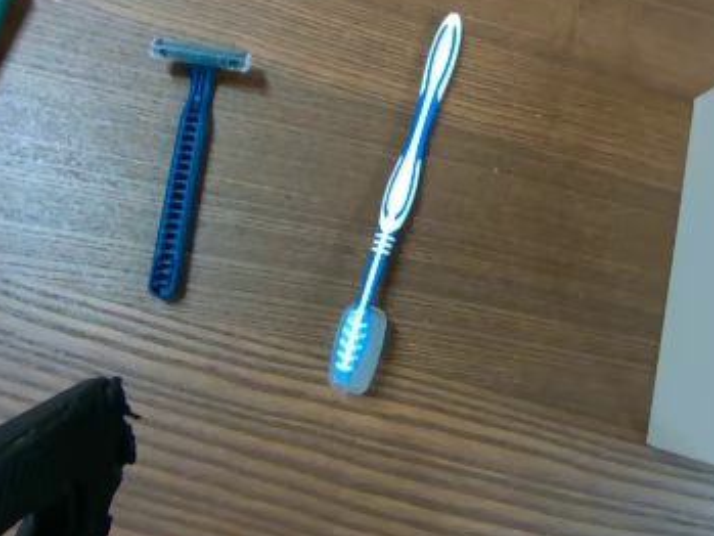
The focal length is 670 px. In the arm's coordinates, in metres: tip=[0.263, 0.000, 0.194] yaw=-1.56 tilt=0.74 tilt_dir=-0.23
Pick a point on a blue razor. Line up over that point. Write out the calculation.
Blue razor: at (209, 60)
Spot straight below the gripper: (350, 372)
Error right in the picture ≈ -0.068 m
Error up in the picture ≈ 0.133 m
Picture right, in the arm's axes = (cos(yaw), sin(yaw)) = (cos(-1.56), sin(-1.56)) = (0.011, -1.000)
Picture up, in the arm's axes = (-sin(yaw), cos(yaw)) = (1.000, 0.011)
Move = error right · picture right + error up · picture up = -0.068 · (0.011, -1.000) + 0.133 · (1.000, 0.011) = (0.132, 0.069) m
Goal = tip + move = (0.263, 0.000) + (0.132, 0.069) = (0.395, 0.069) m
Length of the move = √(0.132² + 0.069²) = 0.149 m
Lined up before the move (within 0.02 m)? 0.149 ≥ 0.02, so no
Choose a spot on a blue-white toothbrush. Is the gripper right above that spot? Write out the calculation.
Blue-white toothbrush: at (359, 340)
Spot straight below the gripper: (350, 372)
Error right in the picture ≈ 0.003 m
Error up in the picture ≈ 0.013 m
Picture right, in the arm's axes = (cos(yaw), sin(yaw)) = (cos(-1.56), sin(-1.56)) = (0.011, -1.000)
Picture up, in the arm's axes = (-sin(yaw), cos(yaw)) = (1.000, 0.011)
Move = error right · picture right + error up · picture up = 0.003 · (0.011, -1.000) + 0.013 · (1.000, 0.011) = (0.013, -0.003) m
Goal = tip + move = (0.263, 0.000) + (0.013, -0.003) = (0.276, -0.003) m
Length of the move = √(0.013² + (-0.003)²) = 0.013 m
Lined up (within 0.02 m)? 0.013 < 0.02, so yes
